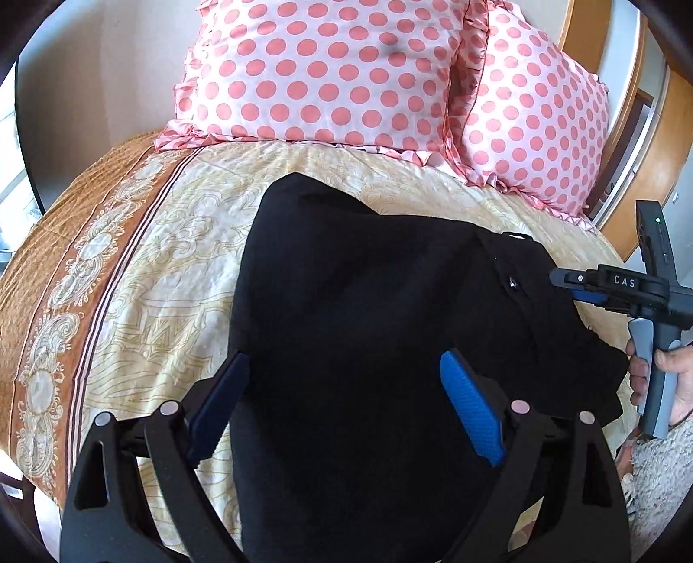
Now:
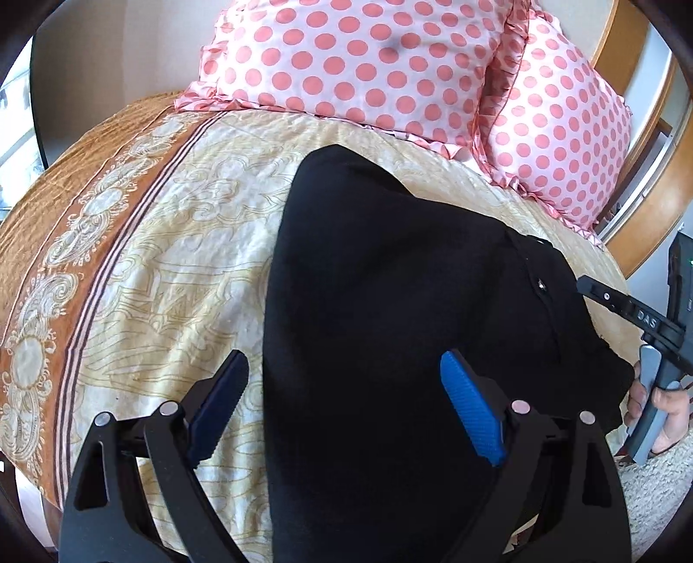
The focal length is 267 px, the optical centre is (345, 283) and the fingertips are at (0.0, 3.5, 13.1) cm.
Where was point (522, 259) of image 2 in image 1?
[491, 259]
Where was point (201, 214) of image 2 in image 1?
[180, 252]
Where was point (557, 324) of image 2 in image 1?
[533, 320]
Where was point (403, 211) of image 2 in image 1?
[363, 231]
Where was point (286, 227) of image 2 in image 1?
[248, 259]
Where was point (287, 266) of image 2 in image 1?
[248, 295]
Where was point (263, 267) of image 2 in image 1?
[233, 297]
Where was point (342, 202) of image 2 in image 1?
[297, 230]
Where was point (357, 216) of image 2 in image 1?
[310, 241]
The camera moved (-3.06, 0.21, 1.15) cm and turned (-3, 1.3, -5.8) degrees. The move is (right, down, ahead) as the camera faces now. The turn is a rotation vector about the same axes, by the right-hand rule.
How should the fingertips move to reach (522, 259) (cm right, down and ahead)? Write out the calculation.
In image 1: (491, 259)
Lens distortion: too large to triangulate
Depth by eye ≈ 19.0 cm
Right of the camera ≈ 15.1 cm
Down from the camera ≈ -2.0 cm
Offset = (right, down, depth) − fingertips = (15.1, -2.0, 19.0) − (0.0, 3.5, 13.1) = (15.1, -5.5, 5.9) cm
Is that point where the fingertips would close? no
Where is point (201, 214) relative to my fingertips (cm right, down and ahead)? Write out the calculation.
In image 1: (180, 252)
Lens distortion: too large to triangulate
Depth by eye ≈ 17.3 cm
Right of the camera ≈ -10.7 cm
Down from the camera ≈ -5.1 cm
Offset = (right, down, depth) − fingertips = (-10.7, -5.1, 17.3) − (0.0, 3.5, 13.1) = (-10.7, -8.6, 4.2) cm
Is that point where the fingertips would close? no
